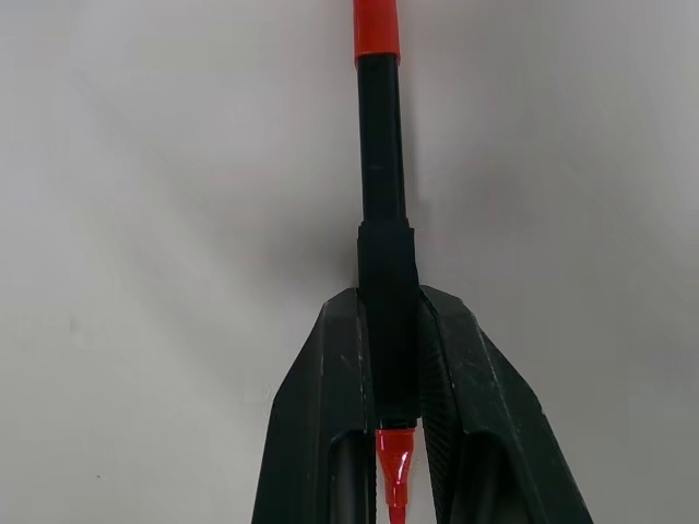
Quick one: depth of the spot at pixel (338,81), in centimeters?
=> About 10.6 cm.
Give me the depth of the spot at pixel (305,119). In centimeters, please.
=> It's 10.6 cm away.
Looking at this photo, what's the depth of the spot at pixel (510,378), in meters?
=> 0.066 m.
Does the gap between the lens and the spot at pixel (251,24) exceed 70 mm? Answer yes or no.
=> yes
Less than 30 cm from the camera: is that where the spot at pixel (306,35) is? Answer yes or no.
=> yes
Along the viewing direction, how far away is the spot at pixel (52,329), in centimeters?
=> Somewhere near 11.0 cm.
